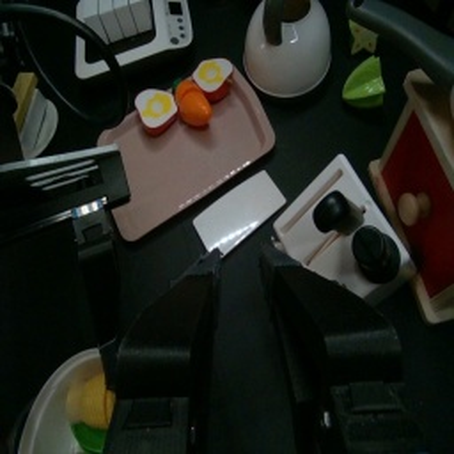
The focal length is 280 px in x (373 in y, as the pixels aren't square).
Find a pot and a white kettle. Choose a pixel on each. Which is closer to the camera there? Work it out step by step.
Pot: pixel (54, 412), depth: about 24.5 cm
White kettle: pixel (295, 45), depth: about 35.0 cm
Compare the depths: 24.5 < 35.0
Closer: pot
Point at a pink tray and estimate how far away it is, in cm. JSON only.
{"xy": [158, 169], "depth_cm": 36.9}
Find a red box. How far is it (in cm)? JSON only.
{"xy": [417, 195], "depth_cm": 26.3}
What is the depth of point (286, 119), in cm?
38.4
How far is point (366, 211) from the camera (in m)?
0.189
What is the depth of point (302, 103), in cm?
39.1
